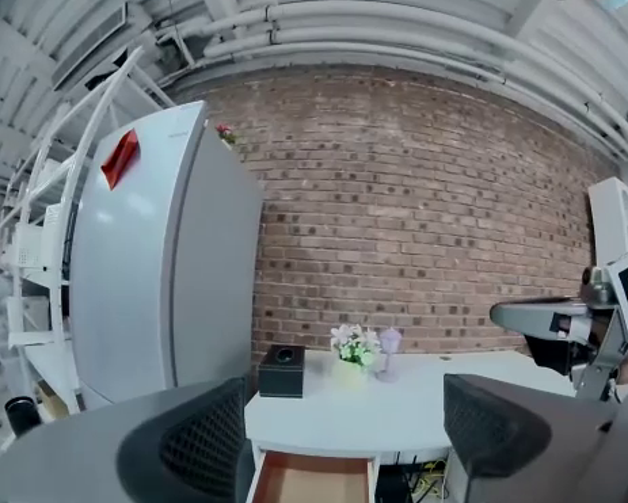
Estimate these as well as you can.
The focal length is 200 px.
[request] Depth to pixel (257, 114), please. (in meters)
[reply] 1.205 meters
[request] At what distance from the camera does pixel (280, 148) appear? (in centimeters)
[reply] 113.2 centimeters
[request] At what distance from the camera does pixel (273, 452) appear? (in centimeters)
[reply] 39.9 centimeters
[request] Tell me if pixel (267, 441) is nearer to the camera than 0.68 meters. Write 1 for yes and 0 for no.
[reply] 1
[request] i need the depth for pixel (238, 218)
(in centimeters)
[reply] 80.1 centimeters
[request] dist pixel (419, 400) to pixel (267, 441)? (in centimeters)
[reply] 42.9 centimeters
